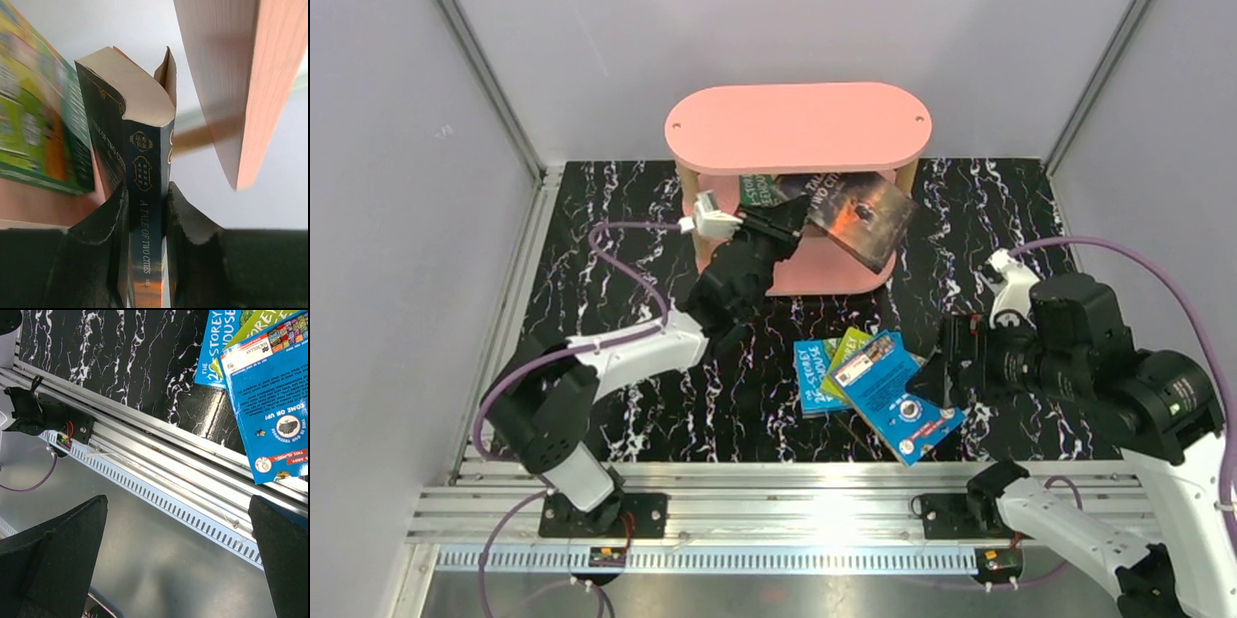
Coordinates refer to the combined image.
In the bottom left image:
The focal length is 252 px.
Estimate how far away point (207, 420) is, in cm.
44.9
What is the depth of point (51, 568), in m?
0.09
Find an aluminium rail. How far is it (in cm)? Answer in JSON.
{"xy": [165, 445], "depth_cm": 49.9}
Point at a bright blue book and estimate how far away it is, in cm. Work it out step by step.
Pixel: (290, 400)
Opposite edges: (267, 328), (306, 475)
Apparent size = √((306 - 267)² + (475 - 328)²) = 152 px
True size ≈ 19.7 cm
Distance from the camera = focal length · true size / apparent size = 252 · 19.7 / 152 = 32.7 cm
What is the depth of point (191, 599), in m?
0.51
